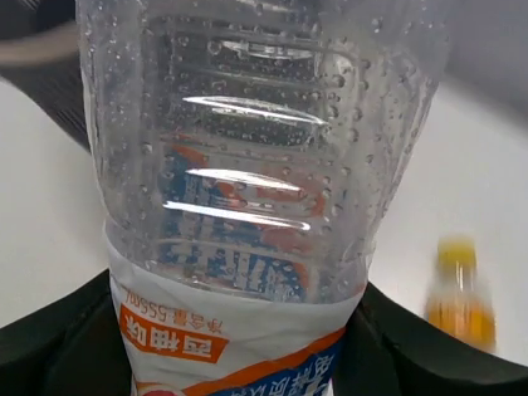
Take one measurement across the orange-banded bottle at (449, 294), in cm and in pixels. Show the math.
Physical size ≈ 5.0 cm
Edge pixels: (429, 294), (488, 294)
Size in pixels = 488 - 429 = 59 px
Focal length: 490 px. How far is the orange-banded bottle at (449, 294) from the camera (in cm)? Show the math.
Depth = focal length * physical size / size in pixels = 490 * 5.0 / 59 = 41.5 cm
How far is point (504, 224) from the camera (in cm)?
45.5
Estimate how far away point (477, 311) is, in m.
0.392
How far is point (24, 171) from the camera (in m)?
0.587
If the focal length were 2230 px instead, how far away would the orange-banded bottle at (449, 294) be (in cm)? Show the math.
Depth = focal length * physical size / size in pixels = 2230 * 5.0 / 59 = 189.0 cm
